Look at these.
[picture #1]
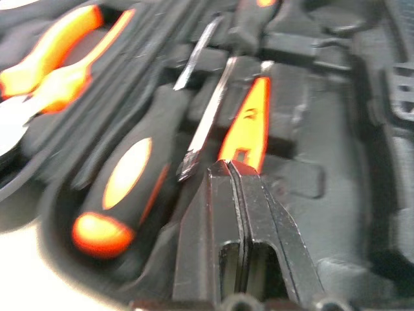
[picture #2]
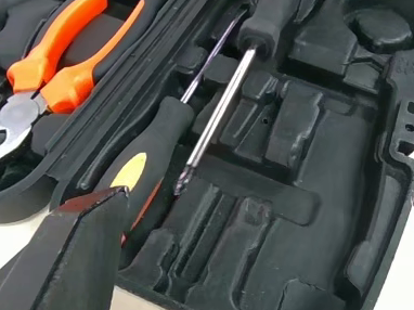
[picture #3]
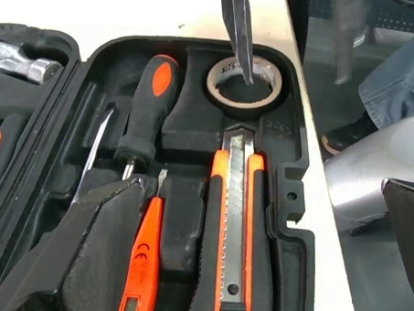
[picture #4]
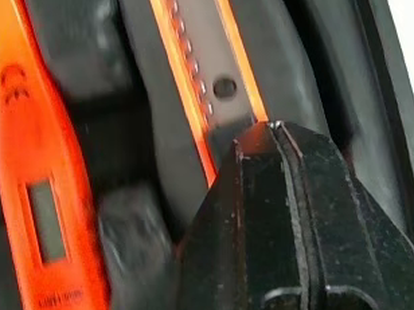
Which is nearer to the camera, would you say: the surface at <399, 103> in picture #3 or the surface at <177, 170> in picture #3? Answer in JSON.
{"answer": "surface at <177, 170> in picture #3"}

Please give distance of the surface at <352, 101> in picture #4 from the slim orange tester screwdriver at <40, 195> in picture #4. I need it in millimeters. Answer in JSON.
{"answer_mm": 62}

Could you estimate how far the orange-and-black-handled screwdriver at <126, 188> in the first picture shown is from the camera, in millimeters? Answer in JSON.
{"answer_mm": 94}

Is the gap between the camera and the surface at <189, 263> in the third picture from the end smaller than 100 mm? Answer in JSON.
{"answer": false}

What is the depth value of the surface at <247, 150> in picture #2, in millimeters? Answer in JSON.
{"answer_mm": 213}

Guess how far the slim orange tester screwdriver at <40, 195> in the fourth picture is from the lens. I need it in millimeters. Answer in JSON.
{"answer_mm": 102}

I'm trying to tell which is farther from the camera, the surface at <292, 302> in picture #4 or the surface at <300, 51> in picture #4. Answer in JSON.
{"answer": "surface at <300, 51> in picture #4"}

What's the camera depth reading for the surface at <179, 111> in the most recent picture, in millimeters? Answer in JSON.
{"answer_mm": 103}

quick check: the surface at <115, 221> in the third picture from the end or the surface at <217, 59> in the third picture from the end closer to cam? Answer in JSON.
{"answer": "surface at <115, 221> in the third picture from the end"}

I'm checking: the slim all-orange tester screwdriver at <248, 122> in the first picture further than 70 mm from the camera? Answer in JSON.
{"answer": true}

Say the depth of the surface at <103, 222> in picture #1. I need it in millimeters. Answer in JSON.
{"answer_mm": 86}

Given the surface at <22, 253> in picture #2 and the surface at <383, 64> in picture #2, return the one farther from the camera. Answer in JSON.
{"answer": "surface at <383, 64> in picture #2"}

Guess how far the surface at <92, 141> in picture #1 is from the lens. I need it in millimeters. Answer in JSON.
{"answer_mm": 106}

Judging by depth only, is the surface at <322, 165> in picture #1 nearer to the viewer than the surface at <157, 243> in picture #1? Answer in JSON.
{"answer": false}

